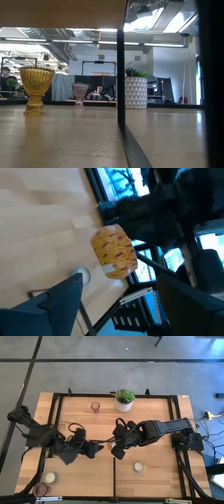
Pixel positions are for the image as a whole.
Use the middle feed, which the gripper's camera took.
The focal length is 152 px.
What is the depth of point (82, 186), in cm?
63.5
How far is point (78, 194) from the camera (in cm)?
60.1
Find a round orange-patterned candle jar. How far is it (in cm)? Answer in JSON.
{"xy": [113, 252], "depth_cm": 15.0}
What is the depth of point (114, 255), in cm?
15.0
